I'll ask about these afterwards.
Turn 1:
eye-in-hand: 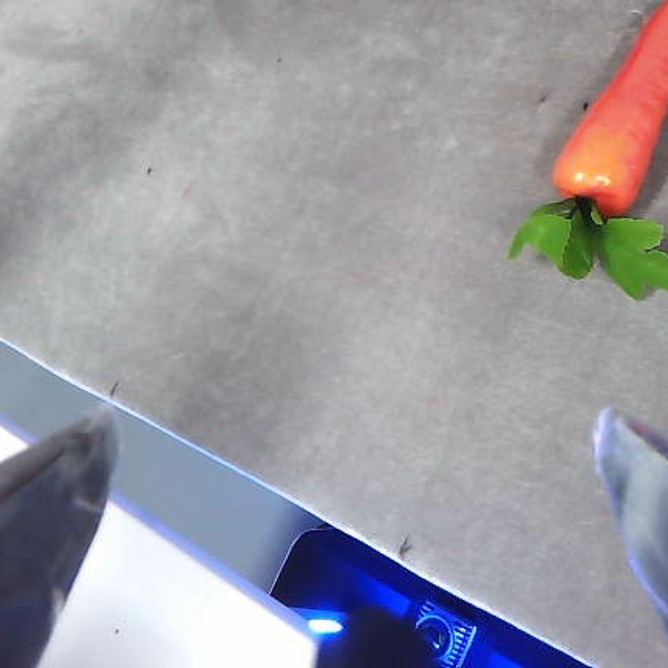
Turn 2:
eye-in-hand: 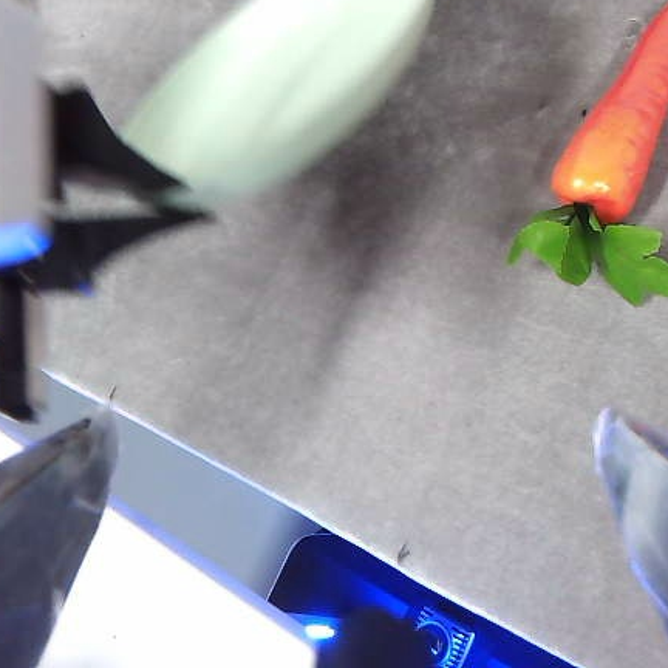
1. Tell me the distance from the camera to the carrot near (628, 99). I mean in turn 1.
It's about 13.2 in away.
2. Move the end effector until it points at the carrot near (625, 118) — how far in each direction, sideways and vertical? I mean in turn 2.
Approximately 4.9 in right and 1.2 in up.
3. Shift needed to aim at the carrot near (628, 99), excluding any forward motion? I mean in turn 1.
5.0 in right and 1.5 in up, then it's aligned.
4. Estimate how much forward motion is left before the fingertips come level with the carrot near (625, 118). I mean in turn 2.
About 8.9 in along the axis.
